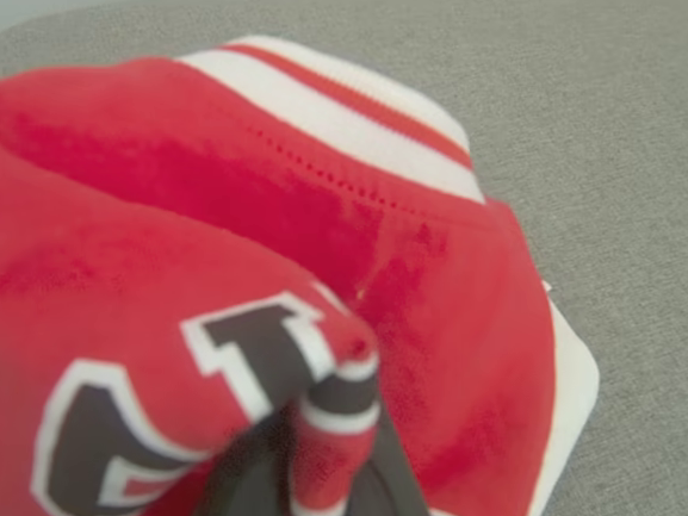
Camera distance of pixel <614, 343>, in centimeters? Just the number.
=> 25.5
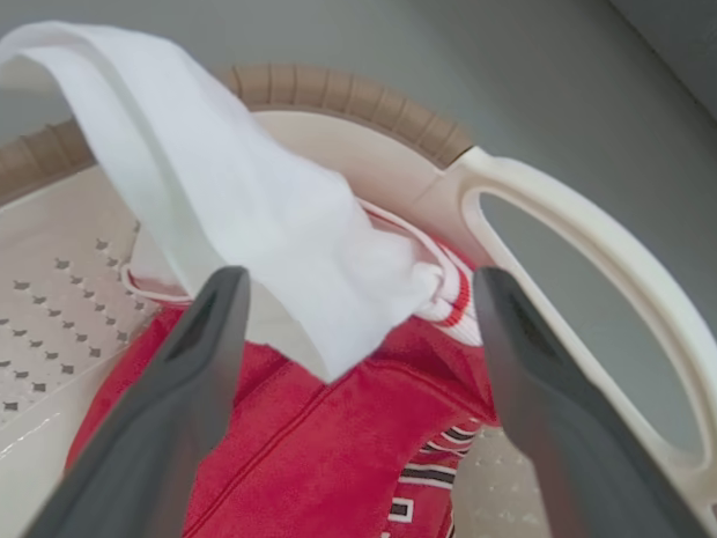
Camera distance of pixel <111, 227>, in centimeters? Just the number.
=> 18.3
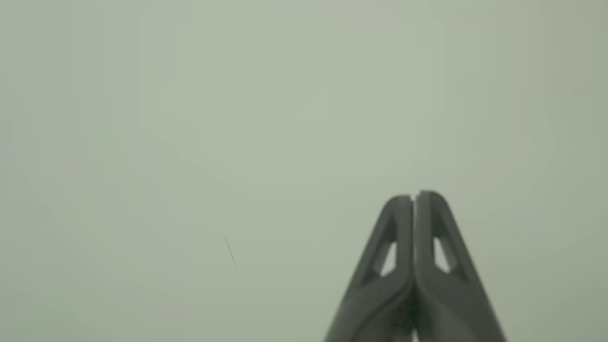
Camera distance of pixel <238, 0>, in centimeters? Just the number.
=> 69.8
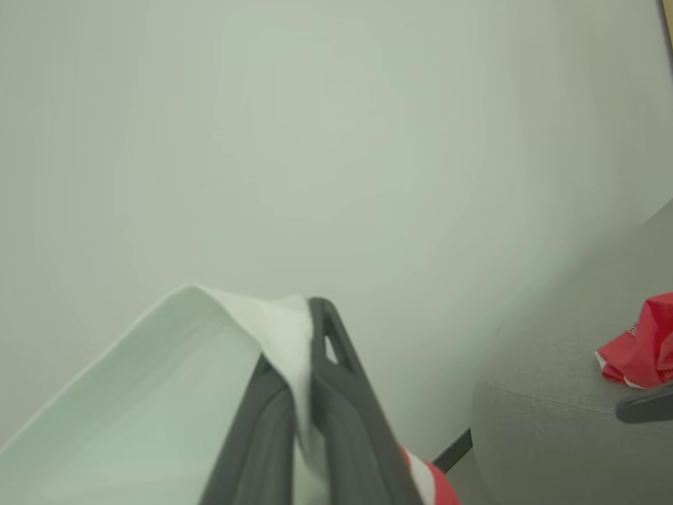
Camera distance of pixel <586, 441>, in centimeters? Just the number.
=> 55.3
